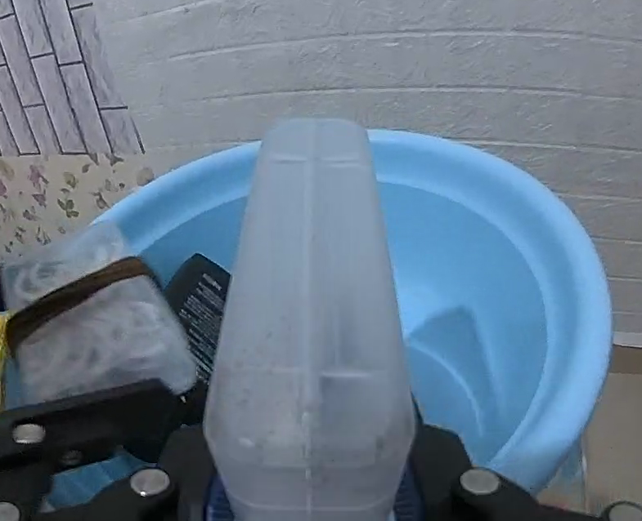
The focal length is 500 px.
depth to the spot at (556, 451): 12.2 cm
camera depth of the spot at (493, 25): 52.9 cm
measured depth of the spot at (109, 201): 94.7 cm
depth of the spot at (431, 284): 28.0 cm
